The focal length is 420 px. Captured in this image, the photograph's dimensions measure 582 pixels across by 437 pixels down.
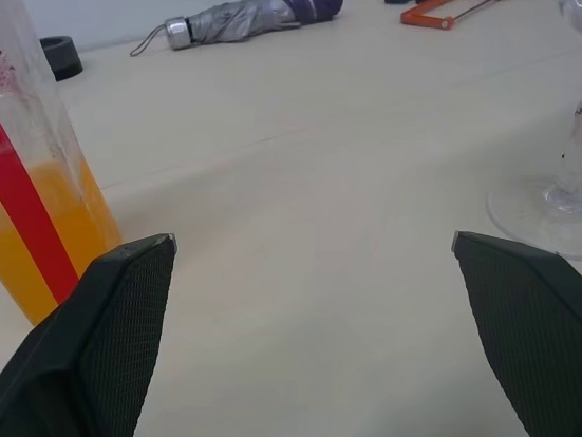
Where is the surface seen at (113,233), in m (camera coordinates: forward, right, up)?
(0.201, -0.086, -0.007)

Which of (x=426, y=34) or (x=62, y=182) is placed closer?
(x=62, y=182)

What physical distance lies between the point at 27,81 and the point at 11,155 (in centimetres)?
2.5

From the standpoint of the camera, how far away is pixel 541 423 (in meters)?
0.071

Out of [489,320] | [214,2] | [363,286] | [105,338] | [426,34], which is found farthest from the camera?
[214,2]

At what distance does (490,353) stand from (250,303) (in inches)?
4.52

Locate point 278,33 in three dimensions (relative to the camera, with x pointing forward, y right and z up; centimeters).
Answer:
(54.5, -1.6, 24.6)

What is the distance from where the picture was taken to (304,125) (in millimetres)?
321

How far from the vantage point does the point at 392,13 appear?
1.905ft

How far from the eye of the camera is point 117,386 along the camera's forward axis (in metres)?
0.068

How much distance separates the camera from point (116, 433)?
0.223ft

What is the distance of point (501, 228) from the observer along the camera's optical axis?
0.683ft

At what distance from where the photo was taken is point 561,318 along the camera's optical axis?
6.6cm

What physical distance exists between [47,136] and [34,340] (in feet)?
0.327

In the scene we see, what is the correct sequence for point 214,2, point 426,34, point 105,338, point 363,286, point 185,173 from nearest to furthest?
point 105,338
point 363,286
point 185,173
point 426,34
point 214,2

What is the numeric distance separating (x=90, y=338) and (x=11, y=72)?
103 mm

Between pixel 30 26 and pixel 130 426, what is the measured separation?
0.139m

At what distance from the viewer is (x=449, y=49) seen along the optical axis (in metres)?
0.434

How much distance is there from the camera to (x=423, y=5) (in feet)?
1.814

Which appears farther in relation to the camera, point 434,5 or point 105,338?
point 434,5

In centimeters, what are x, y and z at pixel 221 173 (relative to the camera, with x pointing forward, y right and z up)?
(27.5, -4.6, 3.0)

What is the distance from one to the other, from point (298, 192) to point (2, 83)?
6.27 inches

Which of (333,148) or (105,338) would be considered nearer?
(105,338)
